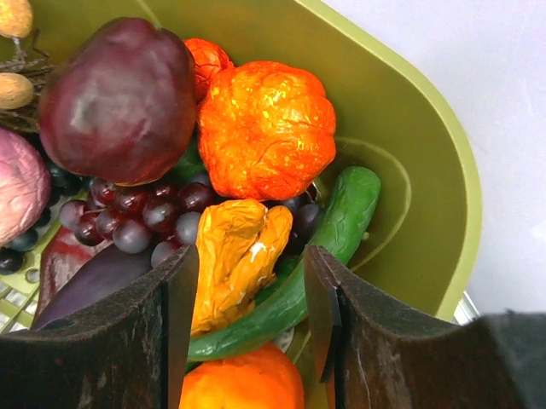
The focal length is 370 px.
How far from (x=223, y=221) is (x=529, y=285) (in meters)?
0.270

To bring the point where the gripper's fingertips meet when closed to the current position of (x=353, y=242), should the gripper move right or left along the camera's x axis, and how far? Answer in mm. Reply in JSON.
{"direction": "right", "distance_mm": 52}

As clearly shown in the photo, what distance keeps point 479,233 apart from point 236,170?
11.7 cm

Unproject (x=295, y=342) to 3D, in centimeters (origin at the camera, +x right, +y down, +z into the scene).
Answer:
(1.3, 7.7, 20.5)

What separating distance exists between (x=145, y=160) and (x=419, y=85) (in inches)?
5.13

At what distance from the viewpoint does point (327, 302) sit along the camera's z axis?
10.4cm

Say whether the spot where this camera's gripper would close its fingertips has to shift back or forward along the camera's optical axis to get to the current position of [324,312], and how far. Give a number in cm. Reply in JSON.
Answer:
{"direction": "back", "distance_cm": 3.9}

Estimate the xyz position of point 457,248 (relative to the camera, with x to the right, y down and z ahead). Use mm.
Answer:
(81, 19, 163)

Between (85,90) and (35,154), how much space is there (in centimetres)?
7.3

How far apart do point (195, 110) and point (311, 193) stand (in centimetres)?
8.8

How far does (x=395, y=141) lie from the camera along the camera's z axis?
0.652ft

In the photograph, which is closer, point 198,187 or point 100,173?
point 100,173

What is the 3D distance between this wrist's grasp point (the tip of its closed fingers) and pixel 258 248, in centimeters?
4.0

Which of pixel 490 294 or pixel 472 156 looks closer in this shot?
pixel 472 156

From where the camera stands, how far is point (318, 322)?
12.5 cm

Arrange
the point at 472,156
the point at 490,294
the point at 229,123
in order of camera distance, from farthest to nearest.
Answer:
the point at 490,294 > the point at 229,123 > the point at 472,156

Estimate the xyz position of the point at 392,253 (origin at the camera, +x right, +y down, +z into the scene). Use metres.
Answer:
(0.068, 0.028, 0.210)

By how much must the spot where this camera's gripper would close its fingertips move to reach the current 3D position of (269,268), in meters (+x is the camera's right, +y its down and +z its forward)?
(0.006, 0.014, 0.045)

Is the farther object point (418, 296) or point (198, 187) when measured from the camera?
point (198, 187)

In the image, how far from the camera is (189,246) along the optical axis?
141 millimetres

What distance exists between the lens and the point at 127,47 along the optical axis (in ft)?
0.533

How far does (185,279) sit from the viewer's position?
12.3 cm

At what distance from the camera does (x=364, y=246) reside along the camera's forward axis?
0.234m

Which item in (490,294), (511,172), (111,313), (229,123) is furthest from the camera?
(490,294)

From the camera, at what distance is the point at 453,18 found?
235mm

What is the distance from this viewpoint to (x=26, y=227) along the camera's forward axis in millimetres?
210

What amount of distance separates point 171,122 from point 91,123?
0.112 feet
